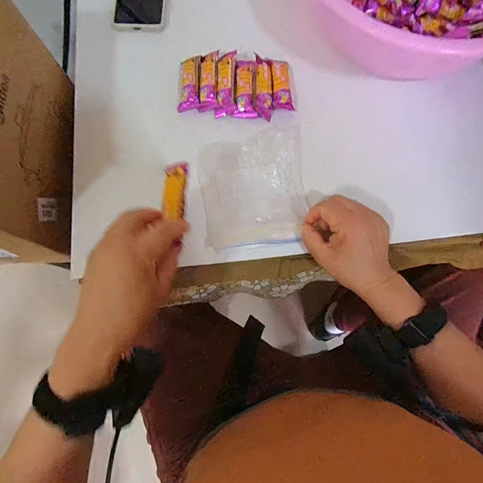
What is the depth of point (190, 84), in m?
0.419
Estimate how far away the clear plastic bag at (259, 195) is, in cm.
39.8
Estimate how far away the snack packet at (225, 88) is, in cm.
42.1
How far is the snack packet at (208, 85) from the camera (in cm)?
42.6
